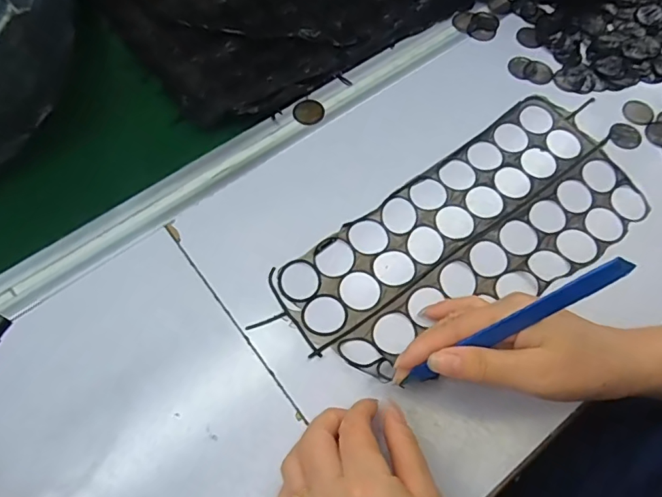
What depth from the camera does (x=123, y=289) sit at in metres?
0.369

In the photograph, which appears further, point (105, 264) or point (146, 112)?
point (146, 112)

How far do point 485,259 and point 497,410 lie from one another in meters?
0.115

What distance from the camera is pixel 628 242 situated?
1.294 feet

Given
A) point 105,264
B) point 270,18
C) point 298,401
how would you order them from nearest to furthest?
1. point 298,401
2. point 105,264
3. point 270,18

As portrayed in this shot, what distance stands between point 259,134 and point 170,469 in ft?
0.902

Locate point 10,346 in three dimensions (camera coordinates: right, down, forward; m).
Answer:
(-0.225, 0.069, 0.344)

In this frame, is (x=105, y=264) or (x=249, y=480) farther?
(x=105, y=264)

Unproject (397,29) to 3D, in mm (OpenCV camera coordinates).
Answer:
(65, -217, 488)

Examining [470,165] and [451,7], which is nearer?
[470,165]

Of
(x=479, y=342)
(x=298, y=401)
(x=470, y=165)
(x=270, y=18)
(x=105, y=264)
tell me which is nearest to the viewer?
(x=479, y=342)

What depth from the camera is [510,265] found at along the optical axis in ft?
1.263

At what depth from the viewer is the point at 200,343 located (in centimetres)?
35.5

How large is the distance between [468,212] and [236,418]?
0.240 meters

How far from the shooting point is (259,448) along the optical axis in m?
0.327

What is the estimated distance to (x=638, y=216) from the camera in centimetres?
40.6

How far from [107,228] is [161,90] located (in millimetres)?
144

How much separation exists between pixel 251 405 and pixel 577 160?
338mm

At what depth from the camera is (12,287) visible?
1.222 ft

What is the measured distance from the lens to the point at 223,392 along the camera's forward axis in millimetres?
341

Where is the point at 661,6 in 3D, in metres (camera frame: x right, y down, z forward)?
(0.337, -0.247, 0.503)

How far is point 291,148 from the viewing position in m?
0.426

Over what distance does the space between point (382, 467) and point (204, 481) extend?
0.126 meters
